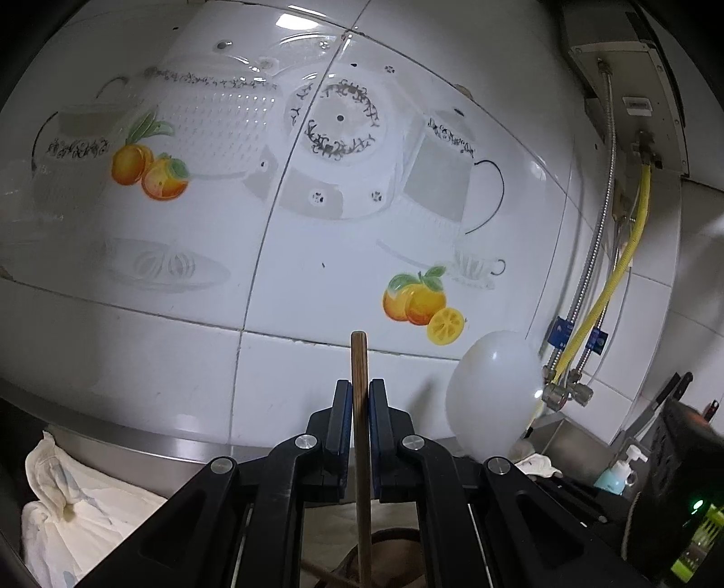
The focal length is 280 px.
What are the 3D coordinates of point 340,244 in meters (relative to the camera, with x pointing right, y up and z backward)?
(-0.016, 0.049, -0.192)

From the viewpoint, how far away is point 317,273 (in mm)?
193

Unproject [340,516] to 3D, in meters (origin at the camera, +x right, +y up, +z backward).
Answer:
(-0.024, -0.219, -0.243)

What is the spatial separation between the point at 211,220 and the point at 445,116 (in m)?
0.202

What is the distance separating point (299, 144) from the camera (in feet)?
0.513

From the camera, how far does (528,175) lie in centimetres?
24.3

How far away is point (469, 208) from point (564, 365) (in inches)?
13.29

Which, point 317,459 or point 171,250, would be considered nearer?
point 317,459

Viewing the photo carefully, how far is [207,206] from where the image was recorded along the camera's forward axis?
0.484 ft

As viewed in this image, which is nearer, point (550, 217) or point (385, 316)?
point (385, 316)

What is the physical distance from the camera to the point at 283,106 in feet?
0.464

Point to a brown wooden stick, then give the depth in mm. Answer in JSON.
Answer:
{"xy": [360, 362], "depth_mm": 128}

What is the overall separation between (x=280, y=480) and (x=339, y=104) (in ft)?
0.694

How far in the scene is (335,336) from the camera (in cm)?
21.5

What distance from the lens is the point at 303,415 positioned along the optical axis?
0.749ft

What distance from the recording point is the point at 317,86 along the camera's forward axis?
143 millimetres

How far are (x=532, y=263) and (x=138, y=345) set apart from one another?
0.398 m

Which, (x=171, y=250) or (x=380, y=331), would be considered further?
(x=380, y=331)

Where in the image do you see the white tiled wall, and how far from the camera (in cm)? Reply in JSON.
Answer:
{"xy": [317, 272], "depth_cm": 19.2}
